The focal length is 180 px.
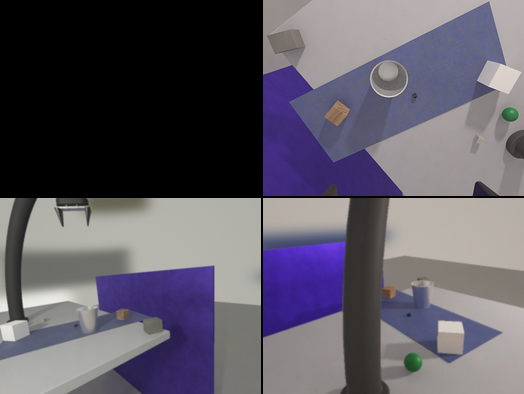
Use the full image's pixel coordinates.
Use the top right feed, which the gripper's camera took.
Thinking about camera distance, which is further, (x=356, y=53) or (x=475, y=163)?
(x=475, y=163)

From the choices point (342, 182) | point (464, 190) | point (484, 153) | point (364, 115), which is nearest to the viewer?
point (364, 115)

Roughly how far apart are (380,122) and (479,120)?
0.29 metres

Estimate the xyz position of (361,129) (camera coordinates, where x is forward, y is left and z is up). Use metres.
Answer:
(0.522, 0.093, -0.089)

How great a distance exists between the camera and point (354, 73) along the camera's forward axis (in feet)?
1.54

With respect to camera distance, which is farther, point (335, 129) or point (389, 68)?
point (335, 129)

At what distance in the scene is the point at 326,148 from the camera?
1.767ft

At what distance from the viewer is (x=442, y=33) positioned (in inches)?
17.57

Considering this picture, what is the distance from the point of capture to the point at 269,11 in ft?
3.73

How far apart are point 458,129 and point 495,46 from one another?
0.25 meters

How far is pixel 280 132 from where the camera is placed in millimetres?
722

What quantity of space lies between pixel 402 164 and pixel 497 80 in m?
0.36

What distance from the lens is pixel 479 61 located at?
1.552 feet

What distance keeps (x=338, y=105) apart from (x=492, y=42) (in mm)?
423

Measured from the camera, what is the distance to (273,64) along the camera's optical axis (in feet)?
4.08

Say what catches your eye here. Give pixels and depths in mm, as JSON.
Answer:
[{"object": "ball", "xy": [510, 114], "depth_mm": 492}, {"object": "cup", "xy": [389, 78], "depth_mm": 473}, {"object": "cube", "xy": [498, 76], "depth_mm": 429}, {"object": "block", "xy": [337, 113], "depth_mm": 459}, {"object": "nut", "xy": [414, 97], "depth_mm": 493}]

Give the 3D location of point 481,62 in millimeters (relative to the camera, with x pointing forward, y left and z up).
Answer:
(474, -228, 92)

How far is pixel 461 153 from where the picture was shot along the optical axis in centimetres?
56.9
